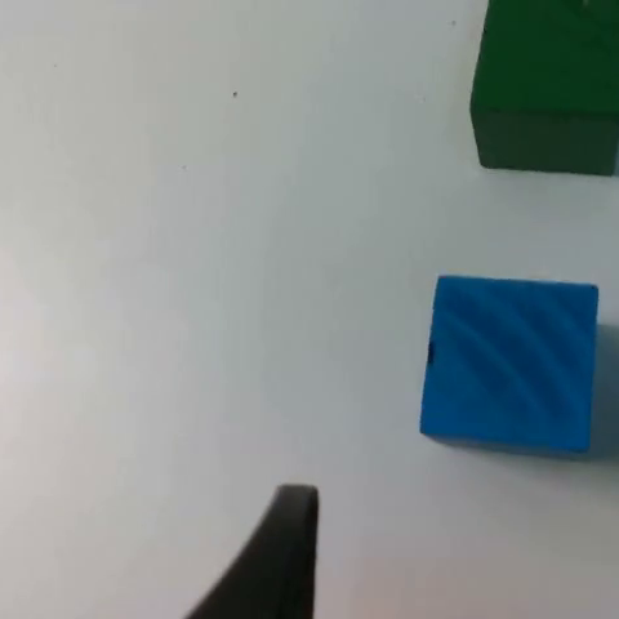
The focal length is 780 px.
Ignore everything else; how wide is the blue cube near <511, 364>? Tell me briefly.
The true width of the blue cube near <511, 364> is 4.9 centimetres.

I need the actual distance from the blue cube near <511, 364> to the green cube near <556, 85>, not the on-screen one. Tell me briefly.
Straight-line distance, the blue cube near <511, 364> to the green cube near <556, 85>: 9.3 centimetres.

